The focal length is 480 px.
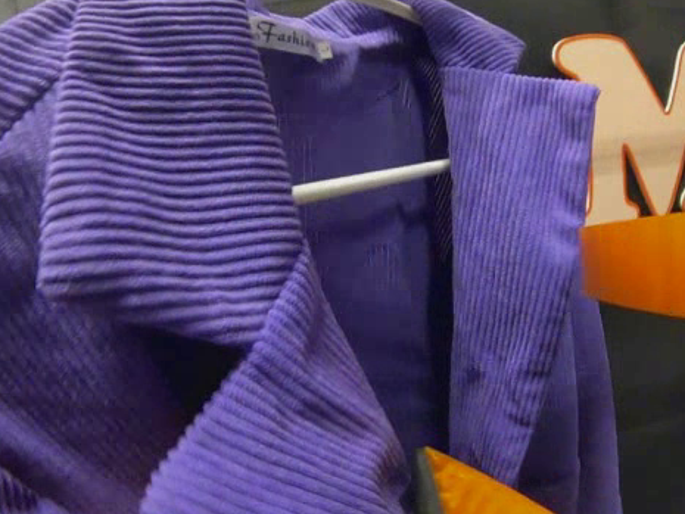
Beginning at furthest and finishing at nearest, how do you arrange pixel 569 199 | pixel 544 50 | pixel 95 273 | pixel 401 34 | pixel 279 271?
1. pixel 544 50
2. pixel 401 34
3. pixel 569 199
4. pixel 279 271
5. pixel 95 273

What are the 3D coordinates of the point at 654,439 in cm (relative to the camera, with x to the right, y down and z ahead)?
(48.3, 33.3, 56.8)

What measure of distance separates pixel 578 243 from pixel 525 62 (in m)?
0.397

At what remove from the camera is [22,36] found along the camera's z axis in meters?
0.080

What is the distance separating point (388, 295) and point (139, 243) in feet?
0.462

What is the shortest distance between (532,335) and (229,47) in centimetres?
15.8

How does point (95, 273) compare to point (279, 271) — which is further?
point (279, 271)

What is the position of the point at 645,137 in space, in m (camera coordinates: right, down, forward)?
(0.361, -0.159, 0.461)

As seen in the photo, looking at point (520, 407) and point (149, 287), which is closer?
point (149, 287)

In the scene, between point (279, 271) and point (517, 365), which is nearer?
point (279, 271)

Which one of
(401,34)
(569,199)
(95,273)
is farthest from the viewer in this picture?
(401,34)

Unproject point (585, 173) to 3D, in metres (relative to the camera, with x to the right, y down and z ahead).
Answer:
(0.093, -0.036, 0.162)

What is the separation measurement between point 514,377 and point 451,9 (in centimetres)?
18.9

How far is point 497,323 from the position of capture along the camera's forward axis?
18.9 centimetres

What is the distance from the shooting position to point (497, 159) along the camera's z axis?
7.00 inches

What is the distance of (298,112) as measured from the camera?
0.177 meters

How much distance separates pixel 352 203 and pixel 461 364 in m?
0.097

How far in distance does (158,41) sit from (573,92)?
0.151 meters

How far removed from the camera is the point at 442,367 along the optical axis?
0.225 meters

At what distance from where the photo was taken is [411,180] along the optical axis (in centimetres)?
19.4

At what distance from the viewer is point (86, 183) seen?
0.080 meters

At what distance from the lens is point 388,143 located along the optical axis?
7.87 inches

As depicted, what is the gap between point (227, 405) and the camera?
9.0 centimetres
